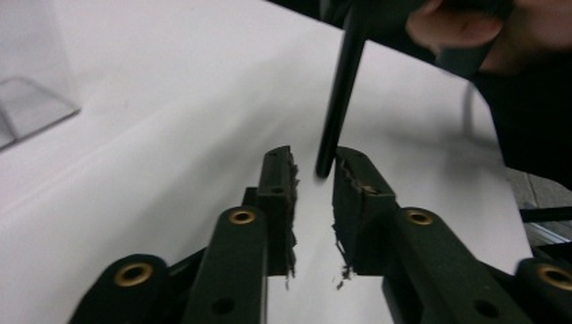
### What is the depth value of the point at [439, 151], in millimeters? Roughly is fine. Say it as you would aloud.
two hundred sixty millimetres

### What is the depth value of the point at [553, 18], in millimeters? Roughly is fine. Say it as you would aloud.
one hundred thirty-three millimetres

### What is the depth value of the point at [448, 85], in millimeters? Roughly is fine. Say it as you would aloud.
three hundred seventy-seven millimetres

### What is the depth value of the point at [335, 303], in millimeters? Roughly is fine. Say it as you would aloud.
one hundred forty-three millimetres

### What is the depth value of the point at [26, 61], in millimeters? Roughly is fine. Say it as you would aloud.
one hundred forty-nine millimetres

